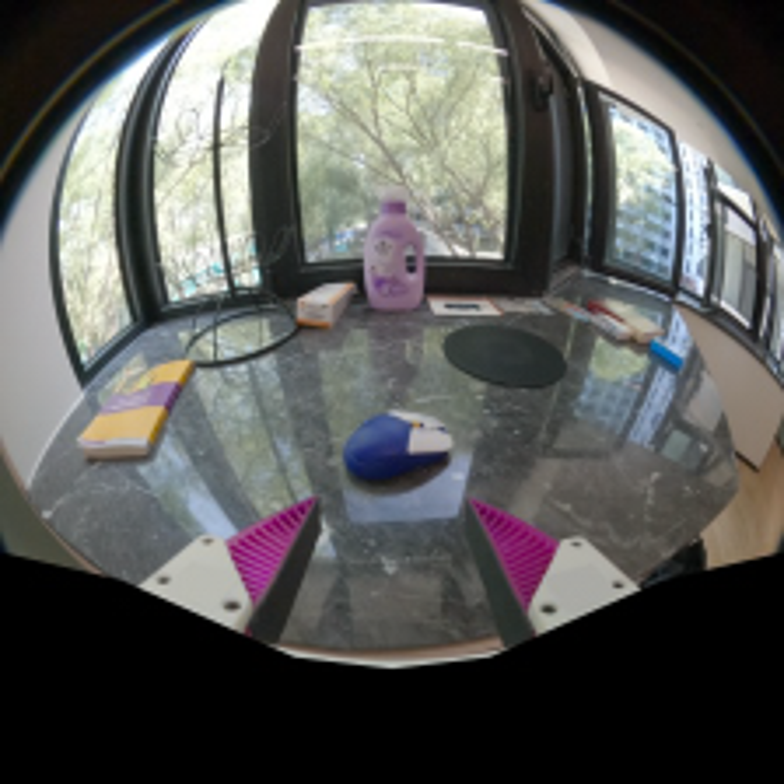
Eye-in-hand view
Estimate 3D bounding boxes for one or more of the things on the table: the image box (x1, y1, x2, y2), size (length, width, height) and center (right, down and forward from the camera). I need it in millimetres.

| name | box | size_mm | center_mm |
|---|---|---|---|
| blue and white mouse | [343, 410, 452, 480] | [100, 50, 42] | [6, 53, 291] |

